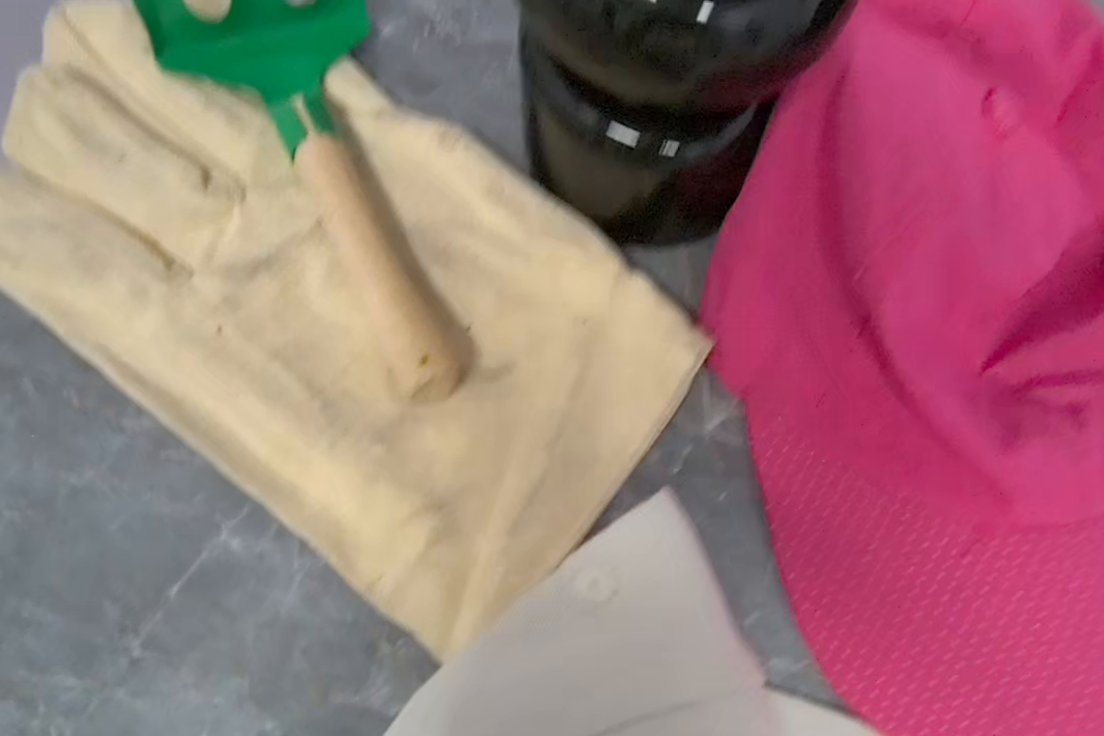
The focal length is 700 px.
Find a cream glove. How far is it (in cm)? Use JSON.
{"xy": [322, 323], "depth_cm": 23.4}
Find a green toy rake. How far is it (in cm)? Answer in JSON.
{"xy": [269, 32], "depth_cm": 24.1}
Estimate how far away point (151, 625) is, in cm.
20.7
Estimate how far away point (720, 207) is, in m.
0.25
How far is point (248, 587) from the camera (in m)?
0.21
